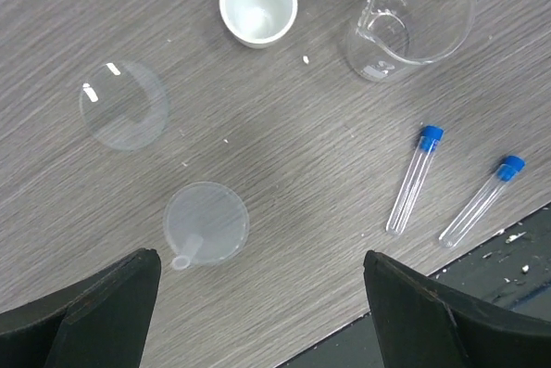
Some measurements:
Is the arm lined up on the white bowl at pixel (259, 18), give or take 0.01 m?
No.
